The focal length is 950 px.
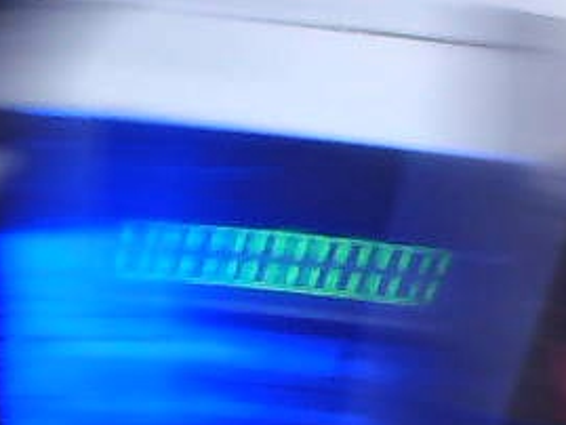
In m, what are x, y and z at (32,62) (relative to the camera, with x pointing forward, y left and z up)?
(0.159, 0.041, 0.025)

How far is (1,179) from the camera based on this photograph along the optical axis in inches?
6.12

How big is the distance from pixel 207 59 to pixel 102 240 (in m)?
0.04

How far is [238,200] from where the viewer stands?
15.6 centimetres

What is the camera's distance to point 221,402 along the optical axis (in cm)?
18.6

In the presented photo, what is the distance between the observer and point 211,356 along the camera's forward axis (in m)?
0.18

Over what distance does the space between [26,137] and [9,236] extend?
0.02 m

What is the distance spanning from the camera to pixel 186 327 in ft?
0.57

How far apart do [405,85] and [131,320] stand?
63mm

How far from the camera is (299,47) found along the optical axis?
16.8 cm

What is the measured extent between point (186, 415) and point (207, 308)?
1.10 inches

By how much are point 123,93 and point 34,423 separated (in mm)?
74

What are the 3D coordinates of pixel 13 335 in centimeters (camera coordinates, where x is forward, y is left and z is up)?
(17.9, 4.7, -2.1)

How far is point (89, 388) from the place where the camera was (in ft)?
0.61

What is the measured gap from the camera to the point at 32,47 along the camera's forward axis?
163 millimetres

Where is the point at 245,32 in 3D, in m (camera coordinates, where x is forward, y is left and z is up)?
(0.170, 0.007, 0.032)

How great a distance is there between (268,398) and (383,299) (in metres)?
0.03

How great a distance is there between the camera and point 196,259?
0.17 metres
